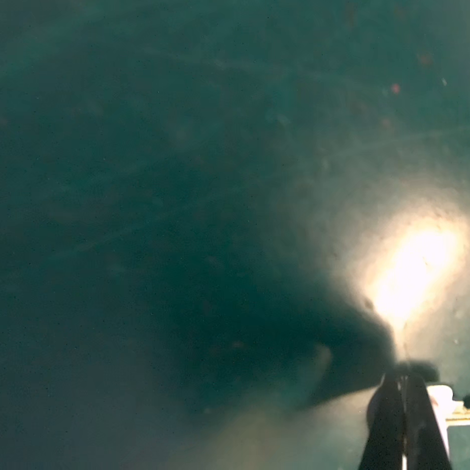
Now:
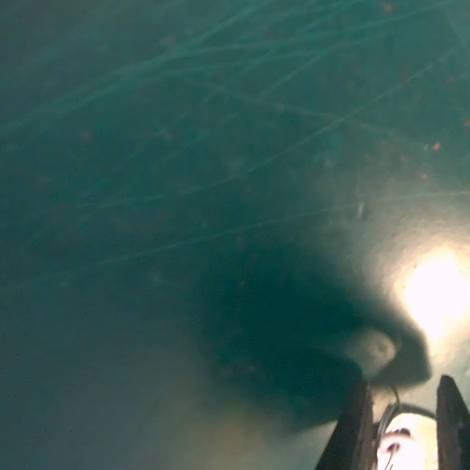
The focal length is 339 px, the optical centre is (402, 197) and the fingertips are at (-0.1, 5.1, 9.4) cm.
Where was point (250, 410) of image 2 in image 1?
[244, 388]
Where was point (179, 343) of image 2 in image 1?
[154, 332]
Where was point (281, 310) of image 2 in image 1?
[258, 280]
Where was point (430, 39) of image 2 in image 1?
out of view
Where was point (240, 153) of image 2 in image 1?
[183, 120]
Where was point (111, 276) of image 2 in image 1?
[63, 273]
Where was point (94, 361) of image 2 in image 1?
[63, 365]
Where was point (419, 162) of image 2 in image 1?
[379, 107]
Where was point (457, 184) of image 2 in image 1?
[422, 126]
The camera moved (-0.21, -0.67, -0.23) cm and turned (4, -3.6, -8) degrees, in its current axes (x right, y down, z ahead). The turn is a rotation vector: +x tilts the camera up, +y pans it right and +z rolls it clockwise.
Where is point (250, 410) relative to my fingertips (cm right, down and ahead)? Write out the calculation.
Same point in image 1: (244, 388)
Lens distortion: small
With the camera's turn undone = (244, 388) rotated by (-4, 3.6, 8) degrees = (237, 391)
Parallax in y = 391 - 410 = -19 px
Pixels from centre = 391 - 197 = 194 px
Depth = (focal length · move down - pixels from centre · move ahead) / parallax = (339 · (-0.67) - 194 · (-0.23)) / (-19) = (-227.13 - (-44.62)) / (-19) = -182.51 / (-19) = 9.6 cm
Right of the camera ≈ -4.3 cm
Down from the camera ≈ 5.6 cm
Offset = (right, down, depth) - fingertips = (-4.3, 5.6, 9.6) - (-0.1, 5.1, 9.4) = (-4.2, 0.5, 0.2) cm
Between the fingers? maybe
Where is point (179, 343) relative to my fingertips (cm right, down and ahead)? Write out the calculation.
Same point in image 1: (154, 332)
Lens distortion: small
With the camera's turn undone = (154, 332) rotated by (-4, 3.6, 8) degrees = (162, 319)
Parallax in y = 319 - 343 = -24 px
Pixels from centre = 319 - 197 = 122 px
Depth = (focal length · move down - pixels from centre · move ahead) / parallax = (339 · (-0.67) - 122 · (-0.23)) / (-24) = (-227.13 - (-28.06)) / (-24) = -199.07 / (-24) = 8.3 cm
Right of the camera ≈ -5.4 cm
Down from the camera ≈ 3.3 cm
Offset = (right, down, depth) - fingertips = (-5.4, 3.3, 8.3) - (-0.1, 5.1, 9.4) = (-5.3, -1.8, -1.1) cm
Between the fingers? no
